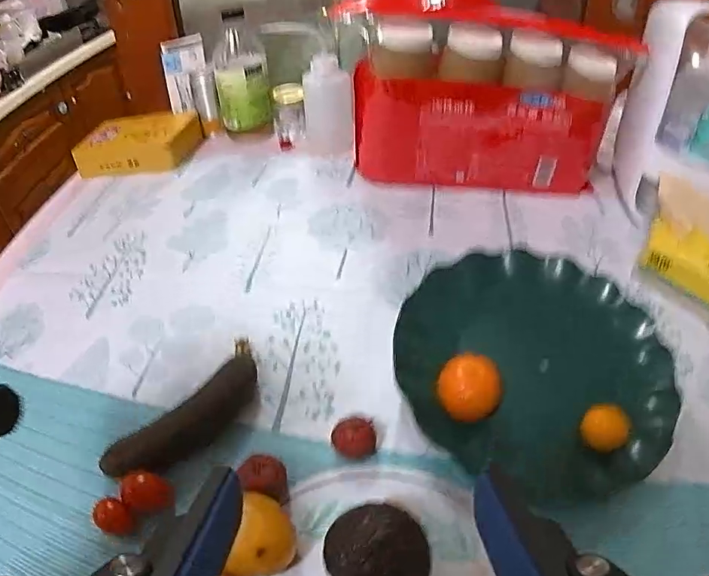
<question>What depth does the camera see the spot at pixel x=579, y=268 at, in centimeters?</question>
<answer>39.1cm</answer>
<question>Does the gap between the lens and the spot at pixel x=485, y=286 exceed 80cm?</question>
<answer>No</answer>
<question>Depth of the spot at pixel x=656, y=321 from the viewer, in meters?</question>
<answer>0.379m</answer>
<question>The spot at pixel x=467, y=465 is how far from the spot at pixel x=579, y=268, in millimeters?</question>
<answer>227mm</answer>
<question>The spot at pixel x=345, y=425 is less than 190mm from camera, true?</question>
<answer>No</answer>
